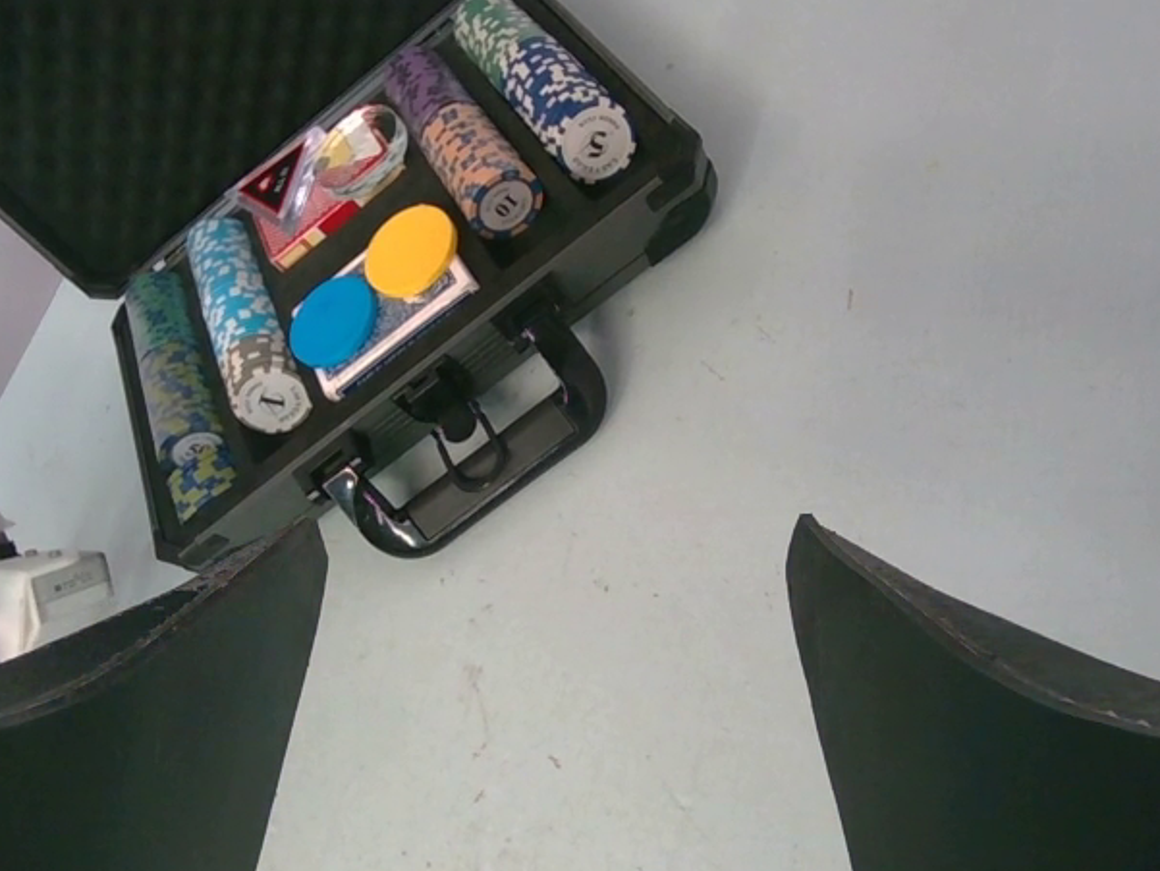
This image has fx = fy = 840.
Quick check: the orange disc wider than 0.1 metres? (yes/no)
No.
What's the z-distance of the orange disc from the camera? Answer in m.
It's about 0.404 metres away.
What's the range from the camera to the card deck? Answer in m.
About 0.395 metres from the camera.
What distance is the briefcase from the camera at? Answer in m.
About 0.475 metres from the camera.
